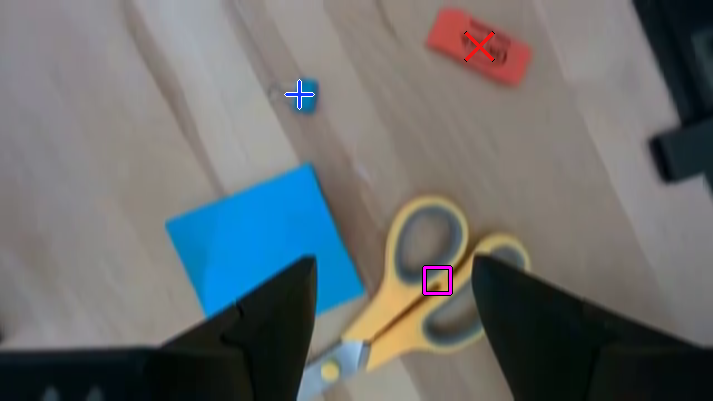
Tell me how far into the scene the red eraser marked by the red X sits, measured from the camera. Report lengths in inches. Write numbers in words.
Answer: Six inches.
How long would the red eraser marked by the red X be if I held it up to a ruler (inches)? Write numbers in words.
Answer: Two inches.
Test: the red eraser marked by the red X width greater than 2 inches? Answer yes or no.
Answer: No.
